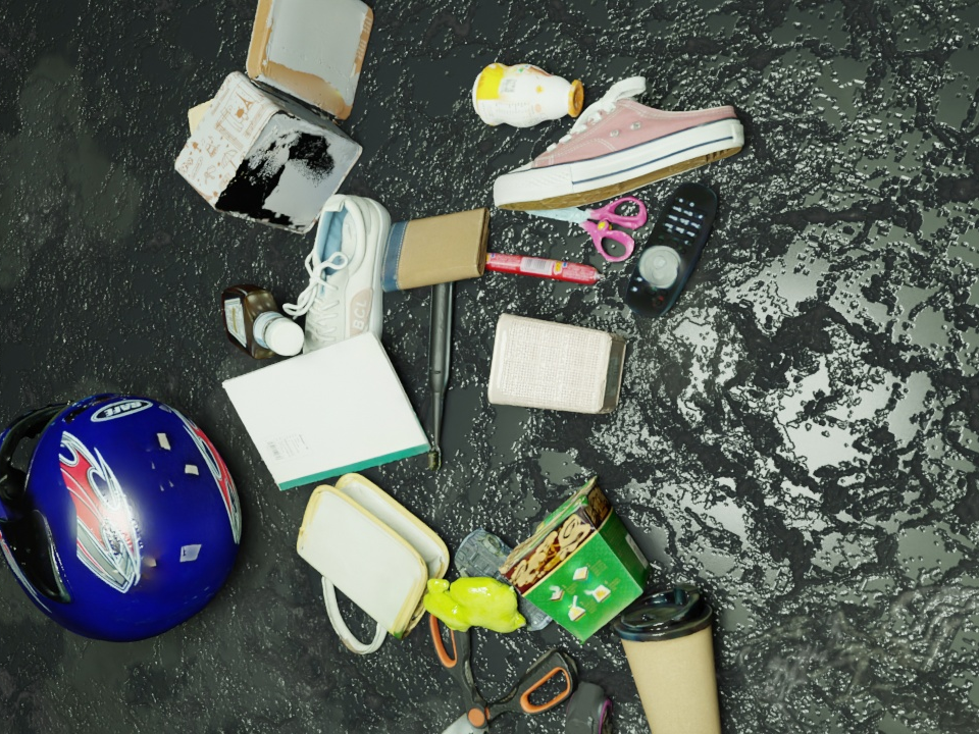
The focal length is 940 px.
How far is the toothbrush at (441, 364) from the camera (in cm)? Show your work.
Edge pixels: (443, 283), (435, 469)
True span parallel to the image plane: about 20.2 cm
Span in pixels = sqrt((443 - 435)^2 + (469 - 283)^2) = 186 px
Distance = focal length * true span / span in pixels = 940 * 20.2 / 186 = 102.1 cm
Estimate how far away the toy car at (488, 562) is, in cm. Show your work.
Edge pixels: (459, 546), (551, 621)
True span parallel to the image plane: about 12.3 cm
Span in pixels = sqrt((551 - 459)^2 + (621 - 546)^2) = 119 px
Distance = focal length * true span / span in pixels = 940 * 12.3 / 119 = 97.2 cm
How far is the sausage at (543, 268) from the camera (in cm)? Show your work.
Edge pixels: (487, 260), (602, 276)
True span parallel to the image plane: about 12.1 cm
Span in pixels = sqrt((602 - 487)^2 + (276 - 260)^2) = 116 px
Distance = focal length * true span / span in pixels = 940 * 12.1 / 116 = 98.1 cm
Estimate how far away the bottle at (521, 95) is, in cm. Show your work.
Edge pixels: (471, 93), (584, 98)
True span parallel to the image plane: about 11.6 cm
Span in pixels = sqrt((584 - 471)^2 + (98 - 93)^2) = 113 px
Distance = focal length * true span / span in pixels = 940 * 11.6 / 113 = 96.5 cm
